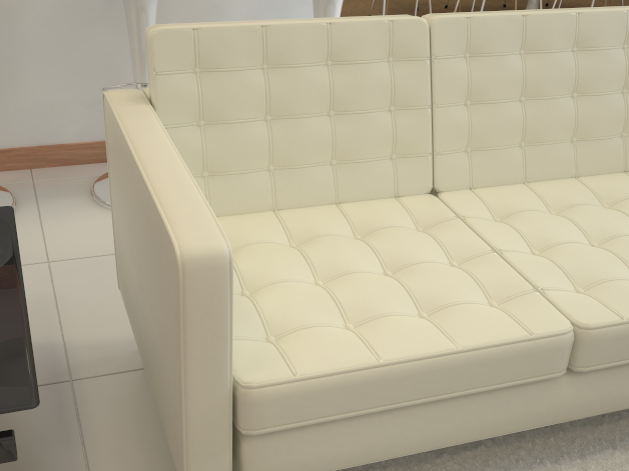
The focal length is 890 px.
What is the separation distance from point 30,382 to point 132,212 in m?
0.49

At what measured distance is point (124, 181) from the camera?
2130 mm

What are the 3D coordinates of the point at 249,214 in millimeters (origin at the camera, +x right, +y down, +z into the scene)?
(-174, -56, 2380)

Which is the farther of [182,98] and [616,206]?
[616,206]

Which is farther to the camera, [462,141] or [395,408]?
[462,141]

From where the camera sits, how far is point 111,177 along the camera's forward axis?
2.38 meters

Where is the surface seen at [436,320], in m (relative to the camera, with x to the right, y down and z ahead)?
(0.27, 0.19, 1.98)

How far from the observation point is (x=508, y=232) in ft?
7.79

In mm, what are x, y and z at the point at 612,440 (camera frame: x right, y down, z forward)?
(771, 531, 2297)

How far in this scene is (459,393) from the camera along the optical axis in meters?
1.92

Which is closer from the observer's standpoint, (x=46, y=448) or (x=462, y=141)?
(x=46, y=448)

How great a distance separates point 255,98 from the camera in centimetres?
234

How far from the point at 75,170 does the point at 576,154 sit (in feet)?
6.76

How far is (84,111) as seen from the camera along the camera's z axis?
12.1 ft

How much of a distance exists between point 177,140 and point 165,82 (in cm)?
15

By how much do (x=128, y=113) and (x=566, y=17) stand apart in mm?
1317

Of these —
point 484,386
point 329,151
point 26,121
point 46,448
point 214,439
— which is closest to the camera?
point 214,439

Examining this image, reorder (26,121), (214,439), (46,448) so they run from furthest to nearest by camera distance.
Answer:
(26,121), (46,448), (214,439)

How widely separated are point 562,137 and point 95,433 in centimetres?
159

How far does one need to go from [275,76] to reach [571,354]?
1029 millimetres

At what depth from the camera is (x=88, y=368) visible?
2481mm

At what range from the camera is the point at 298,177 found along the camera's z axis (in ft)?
7.93

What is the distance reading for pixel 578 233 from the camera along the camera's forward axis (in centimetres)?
240
